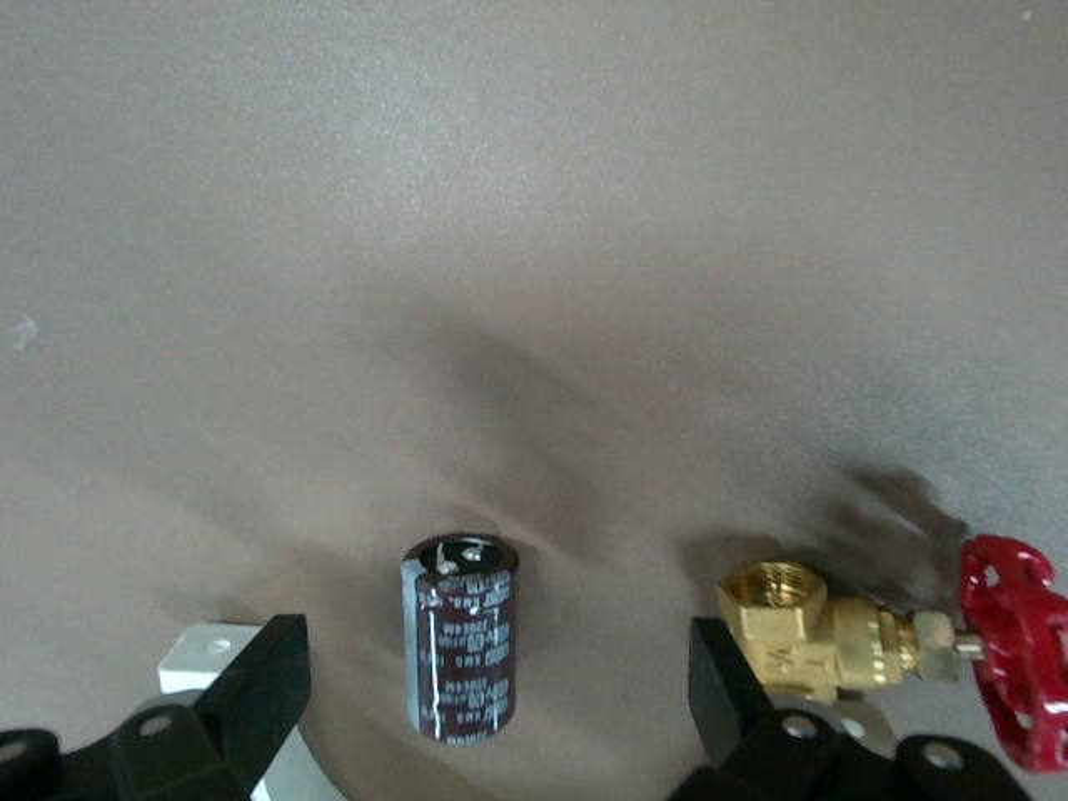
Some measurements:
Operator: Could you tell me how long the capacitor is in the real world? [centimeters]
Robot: ~5.3 centimetres.
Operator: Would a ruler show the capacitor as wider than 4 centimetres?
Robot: No.
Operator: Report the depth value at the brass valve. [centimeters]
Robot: ~15.6 centimetres.
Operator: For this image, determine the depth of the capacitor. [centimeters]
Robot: ~16.0 centimetres.
